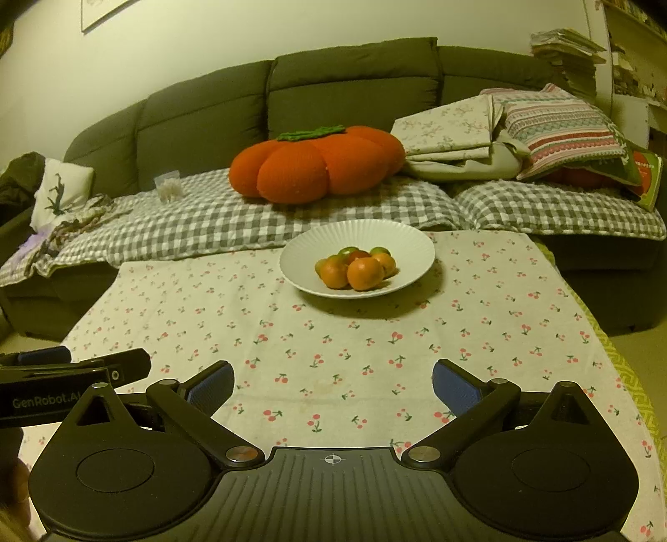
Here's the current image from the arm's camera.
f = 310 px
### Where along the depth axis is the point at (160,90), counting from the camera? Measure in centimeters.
~103.8 centimeters.

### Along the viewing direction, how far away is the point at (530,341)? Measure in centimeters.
~29.1 centimeters.

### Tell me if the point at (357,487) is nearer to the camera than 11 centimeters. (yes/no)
Yes.

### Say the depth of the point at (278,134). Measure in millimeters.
~959 millimeters.

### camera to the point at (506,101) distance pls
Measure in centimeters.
~57.8 centimeters.

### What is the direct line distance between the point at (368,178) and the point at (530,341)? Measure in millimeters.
~371 millimeters.

